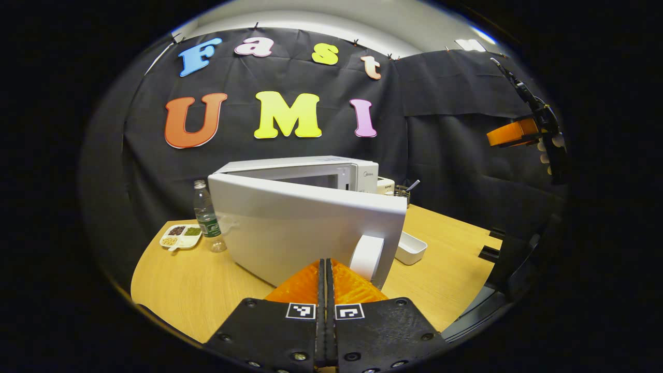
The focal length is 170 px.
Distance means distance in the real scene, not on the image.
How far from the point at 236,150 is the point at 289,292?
2.354 ft

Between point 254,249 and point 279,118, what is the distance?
2.307 feet

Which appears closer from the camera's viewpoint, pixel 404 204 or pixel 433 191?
pixel 404 204

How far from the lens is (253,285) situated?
0.261 metres

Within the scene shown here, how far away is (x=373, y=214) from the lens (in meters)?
0.134

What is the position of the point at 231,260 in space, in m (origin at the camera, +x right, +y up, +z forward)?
(-0.245, -0.203, 0.325)

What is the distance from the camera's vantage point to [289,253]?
0.191 meters

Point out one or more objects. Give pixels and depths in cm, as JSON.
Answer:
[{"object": "microwave door", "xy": [305, 228], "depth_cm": 16.4}, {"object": "white curved handle", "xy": [365, 256], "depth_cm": 12.4}]

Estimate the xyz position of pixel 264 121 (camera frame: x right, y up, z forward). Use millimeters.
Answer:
(-303, 361, 673)

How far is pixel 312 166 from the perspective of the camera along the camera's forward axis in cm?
36.1

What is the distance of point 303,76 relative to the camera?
2.318ft

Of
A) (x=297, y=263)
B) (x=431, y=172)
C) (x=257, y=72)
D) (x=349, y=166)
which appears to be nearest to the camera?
(x=297, y=263)

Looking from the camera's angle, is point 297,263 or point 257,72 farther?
point 257,72

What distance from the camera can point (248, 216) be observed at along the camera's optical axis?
0.201 meters

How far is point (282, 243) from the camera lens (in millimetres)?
189

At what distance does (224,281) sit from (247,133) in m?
0.661

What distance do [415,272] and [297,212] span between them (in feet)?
1.089

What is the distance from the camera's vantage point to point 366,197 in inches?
5.73
